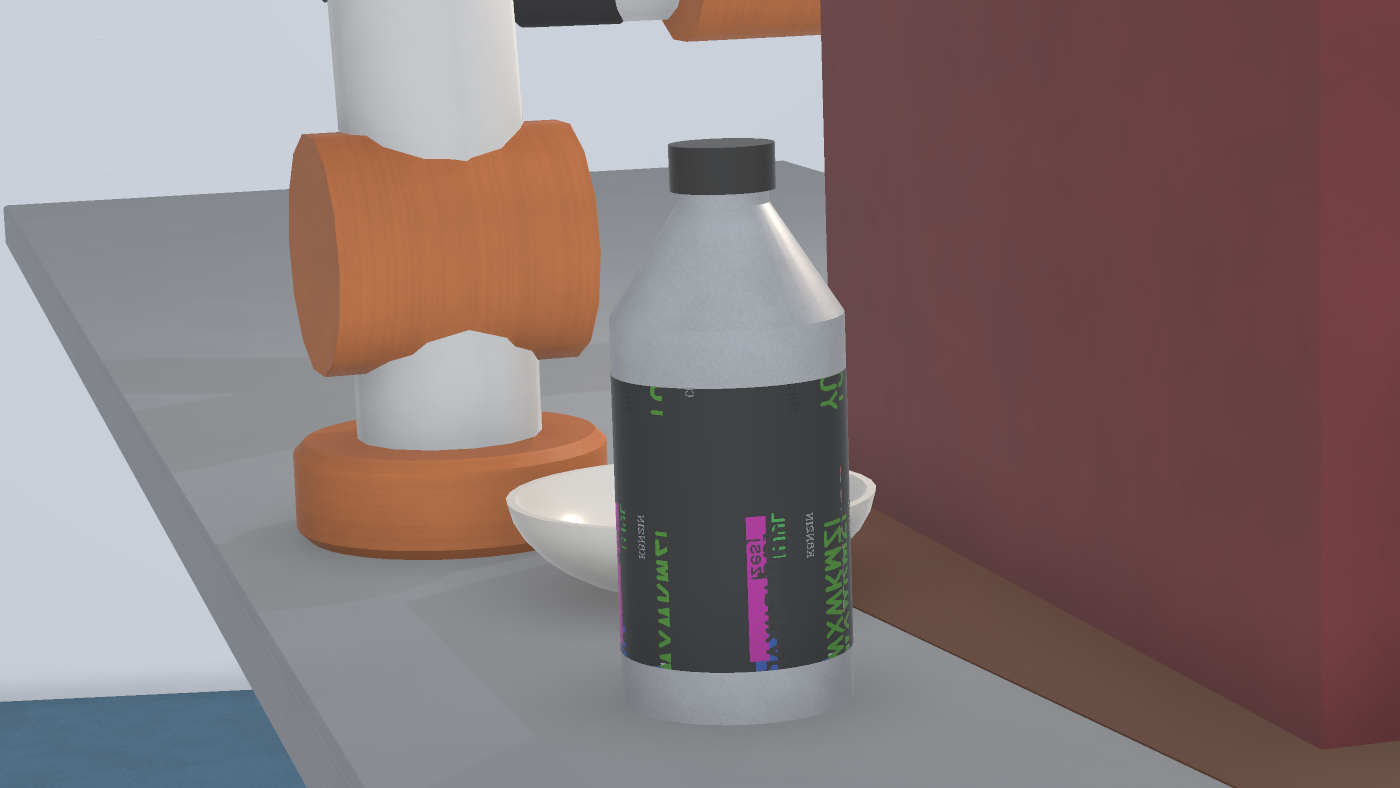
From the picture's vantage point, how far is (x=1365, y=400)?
2.849ft

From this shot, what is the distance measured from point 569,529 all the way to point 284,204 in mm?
1327

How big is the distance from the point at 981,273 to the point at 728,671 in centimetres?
22.2

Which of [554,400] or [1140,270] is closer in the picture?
[1140,270]

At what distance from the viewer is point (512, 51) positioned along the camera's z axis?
3.868ft

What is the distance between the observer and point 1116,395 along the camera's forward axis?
99.3 centimetres

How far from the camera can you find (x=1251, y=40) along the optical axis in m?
0.89

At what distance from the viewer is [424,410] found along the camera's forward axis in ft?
3.83

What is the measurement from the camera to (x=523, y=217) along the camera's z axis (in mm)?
1155

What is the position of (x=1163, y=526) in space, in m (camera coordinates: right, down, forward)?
(0.134, 0.038, 0.967)

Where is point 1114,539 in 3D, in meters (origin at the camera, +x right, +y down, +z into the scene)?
(0.125, 0.044, 1.003)

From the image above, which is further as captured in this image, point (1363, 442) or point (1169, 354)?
point (1169, 354)

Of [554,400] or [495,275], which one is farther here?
[554,400]

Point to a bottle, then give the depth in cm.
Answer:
(731, 458), 91.3 cm

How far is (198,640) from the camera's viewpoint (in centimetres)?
416.3

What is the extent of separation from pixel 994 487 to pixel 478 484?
0.18m

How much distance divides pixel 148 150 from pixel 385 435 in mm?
2957

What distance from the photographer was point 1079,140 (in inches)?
39.56
